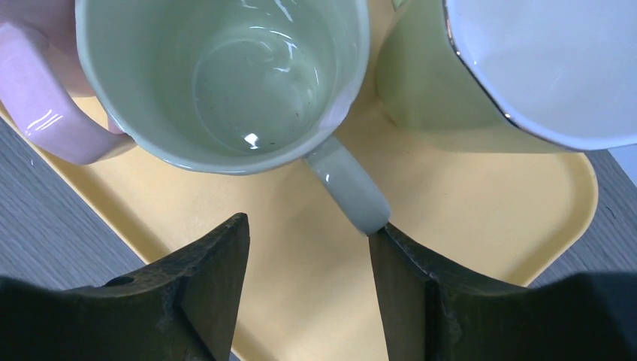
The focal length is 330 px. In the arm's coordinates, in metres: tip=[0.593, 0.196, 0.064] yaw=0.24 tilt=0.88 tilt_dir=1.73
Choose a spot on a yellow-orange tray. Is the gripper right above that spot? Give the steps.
Yellow-orange tray: at (300, 301)
Where the gripper would land: (302, 216)
Gap right in the image: about -0.001 m
Gap up in the image: about -0.049 m
Image right, in the arm's axes = (cos(yaw), sin(yaw)) = (cos(0.24), sin(0.24)) = (0.971, 0.238)
Image up, in the arm's axes = (-sin(yaw), cos(yaw)) = (-0.238, 0.971)
Move = gap right * image right + gap up * image up = -0.001 * (0.971, 0.238) + (-0.049) * (-0.238, 0.971) = (0.011, -0.048) m
New position = tip + move = (0.593, 0.196) + (0.011, -0.048) = (0.604, 0.148) m
Length of the move = sqrt(0.011^2 + (-0.048)^2) = 0.049 m
Lined up (within 0.02 m)? 0.049 >= 0.02, so no
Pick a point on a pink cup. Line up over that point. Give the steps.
Pink cup: at (46, 105)
Where the gripper would land: (302, 216)
Gap right in the image: about -0.075 m
Gap up in the image: about 0.039 m
Image right, in the arm's axes = (cos(yaw), sin(yaw)) = (cos(0.24), sin(0.24)) = (0.971, 0.238)
Image up, in the arm's axes = (-sin(yaw), cos(yaw)) = (-0.238, 0.971)
Move = gap right * image right + gap up * image up = -0.075 * (0.971, 0.238) + 0.039 * (-0.238, 0.971) = (-0.082, 0.020) m
New position = tip + move = (0.593, 0.196) + (-0.082, 0.020) = (0.511, 0.216) m
Length of the move = sqrt((-0.082)^2 + 0.020^2) = 0.084 m
Lined up already (within 0.02 m)? 0.084 >= 0.02, so no
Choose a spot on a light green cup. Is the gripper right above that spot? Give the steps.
Light green cup: at (225, 75)
Where the gripper would land: (302, 216)
Gap right in the image: about -0.040 m
Gap up in the image: about 0.075 m
Image right, in the arm's axes = (cos(yaw), sin(yaw)) = (cos(0.24), sin(0.24)) = (0.971, 0.238)
Image up, in the arm's axes = (-sin(yaw), cos(yaw)) = (-0.238, 0.971)
Move = gap right * image right + gap up * image up = -0.040 * (0.971, 0.238) + 0.075 * (-0.238, 0.971) = (-0.057, 0.063) m
New position = tip + move = (0.593, 0.196) + (-0.057, 0.063) = (0.536, 0.259) m
Length of the move = sqrt((-0.057)^2 + 0.063^2) = 0.085 m
Lined up (within 0.02 m)? 0.085 >= 0.02, so no
